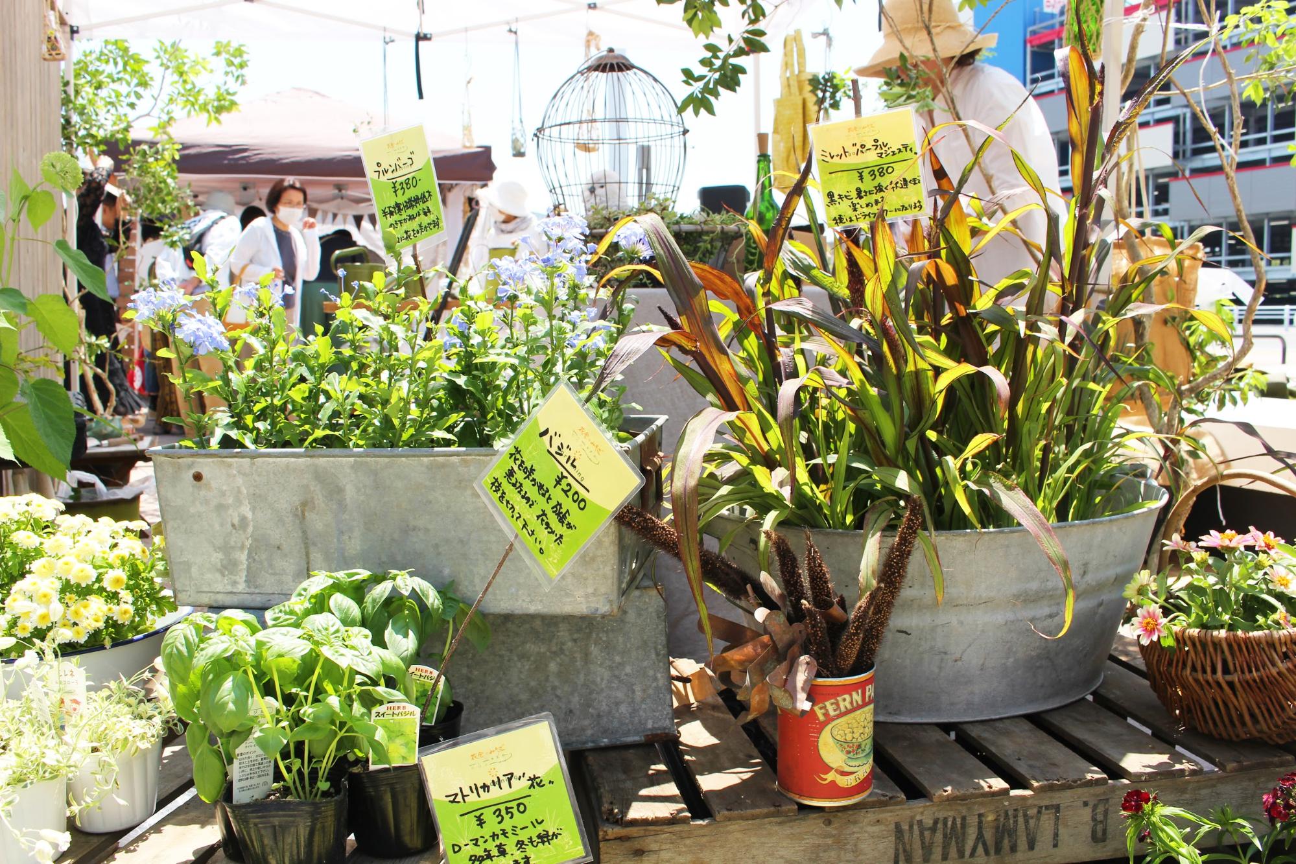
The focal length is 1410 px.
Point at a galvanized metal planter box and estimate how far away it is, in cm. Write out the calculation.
Pixel: (371, 526)
Endpoints: (164, 514), (647, 549)
Size in pixels = sqrt((647 - 164)^2 + (549 - 514)^2) = 484 px
Real size ≈ 43.1 cm
Distance from the camera = focal length * real size / size in pixels = 1410 * 43.1 / 484 = 125.6 cm
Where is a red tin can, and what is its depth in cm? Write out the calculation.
Pixel: (830, 744)
Endpoints: (812, 804), (850, 677)
Size in pixels = sqrt((850 - 812)^2 + (804 - 677)^2) = 133 px
Real size ≈ 10.8 cm
Distance from the camera = focal length * real size / size in pixels = 1410 * 10.8 / 133 = 114.5 cm
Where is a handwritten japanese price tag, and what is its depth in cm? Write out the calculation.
Pixel: (557, 482)
Endpoints: (544, 575), (576, 394)
Size in pixels = sqrt((576 - 544)^2 + (575 - 394)^2) = 184 px
Real size ≈ 14.8 cm
Distance from the camera = focal length * real size / size in pixels = 1410 * 14.8 / 184 = 113.4 cm
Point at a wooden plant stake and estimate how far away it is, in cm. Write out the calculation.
Pixel: (461, 632)
Endpoints: (423, 715), (513, 535)
Size in pixels = sqrt((513 - 423)^2 + (715 - 535)^2) = 201 px
Real size ≈ 16.5 cm
Distance from the camera = focal length * real size / size in pixels = 1410 * 16.5 / 201 = 115.7 cm
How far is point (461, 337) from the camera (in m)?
1.343
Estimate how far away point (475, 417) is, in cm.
134.5
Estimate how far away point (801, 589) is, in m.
1.186
